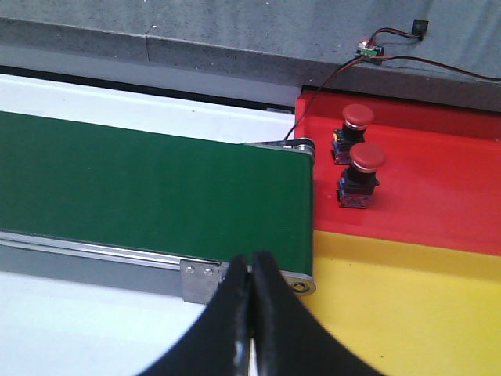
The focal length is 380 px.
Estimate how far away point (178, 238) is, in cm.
33.2
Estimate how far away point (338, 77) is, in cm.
52.4
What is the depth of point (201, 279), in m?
0.334
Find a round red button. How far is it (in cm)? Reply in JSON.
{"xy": [368, 156], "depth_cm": 41.2}
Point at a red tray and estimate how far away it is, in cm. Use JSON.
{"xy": [437, 197], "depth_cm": 48.1}
